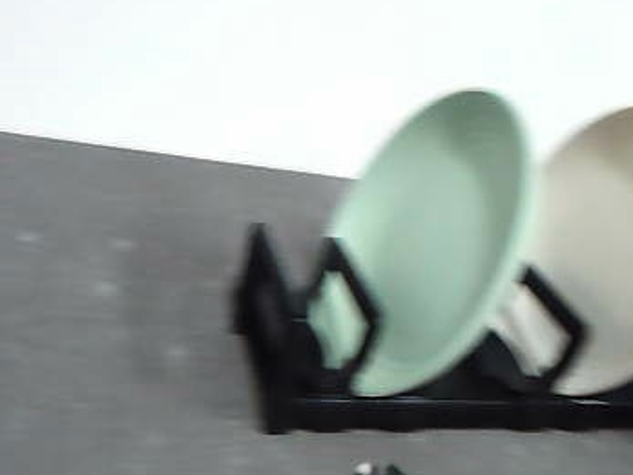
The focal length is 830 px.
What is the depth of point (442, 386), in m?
0.537
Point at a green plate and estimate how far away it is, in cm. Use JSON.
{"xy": [433, 240], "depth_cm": 55.3}
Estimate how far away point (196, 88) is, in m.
0.787
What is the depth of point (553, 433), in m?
0.558
